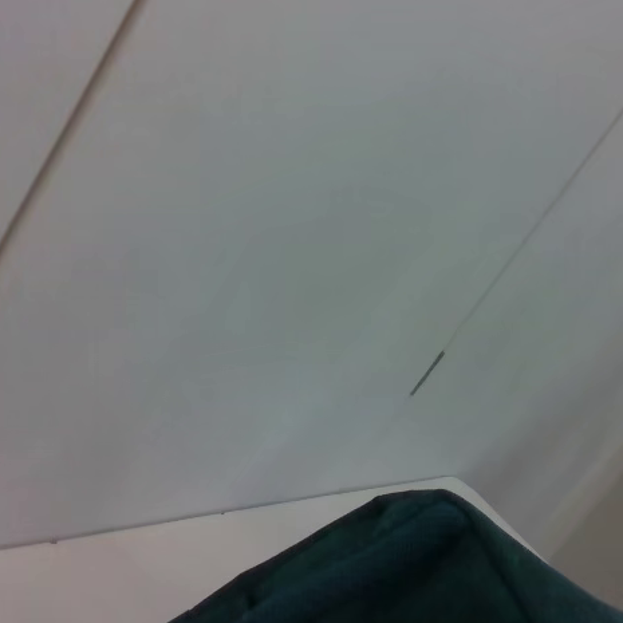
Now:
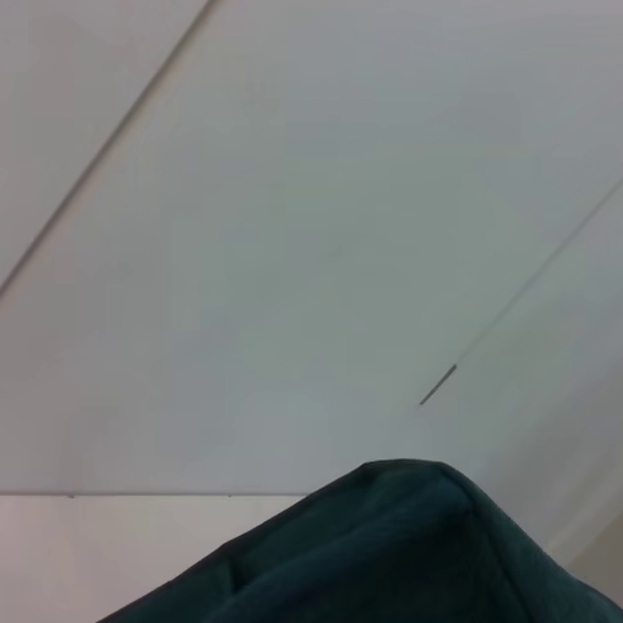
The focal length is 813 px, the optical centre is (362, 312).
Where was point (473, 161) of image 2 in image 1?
[433, 154]
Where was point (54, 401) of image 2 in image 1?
[17, 455]
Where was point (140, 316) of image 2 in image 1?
[95, 360]
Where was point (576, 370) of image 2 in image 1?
[569, 338]
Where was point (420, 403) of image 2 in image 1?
[409, 395]
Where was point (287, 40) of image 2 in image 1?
[210, 63]
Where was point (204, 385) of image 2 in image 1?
[177, 414]
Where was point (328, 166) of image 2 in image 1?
[277, 183]
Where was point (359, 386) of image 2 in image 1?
[343, 389]
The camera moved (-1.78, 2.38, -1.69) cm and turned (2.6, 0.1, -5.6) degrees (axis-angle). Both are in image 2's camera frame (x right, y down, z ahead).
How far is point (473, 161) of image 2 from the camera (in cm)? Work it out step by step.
Same point in image 1: (433, 154)
Lens distortion: small
Without the rotation = (433, 154) rotated by (-2.6, -0.1, 5.6) degrees = (444, 199)
Disparity in y = 199 − 161 = 38 px
Pixels from centre = 199 − 312 = -113 px
Depth = (focal length × move down − pixels from centre × move ahead) ÷ disparity = (813 × 2.38 − (-113) × (-1.69)) ÷ 38 = (1934.94 − 190.97) ÷ 38 = 1743.97 ÷ 38 = 45.9 cm
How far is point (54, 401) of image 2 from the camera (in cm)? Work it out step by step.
Same point in image 1: (17, 455)
Lens distortion: small
Without the rotation = (17, 455) rotated by (-2.6, -0.1, 5.6) degrees = (-2, 459)
Disparity in y = 459 − 401 = 58 px
Pixels from centre = 459 − 312 = 147 px
Depth = (focal length × move down − pixels from centre × move ahead) ÷ disparity = (813 × 2.38 − 147 × (-1.69)) ÷ 58 = (1934.94 − (-248.43)) ÷ 58 = 2183.37 ÷ 58 = 37.6 cm
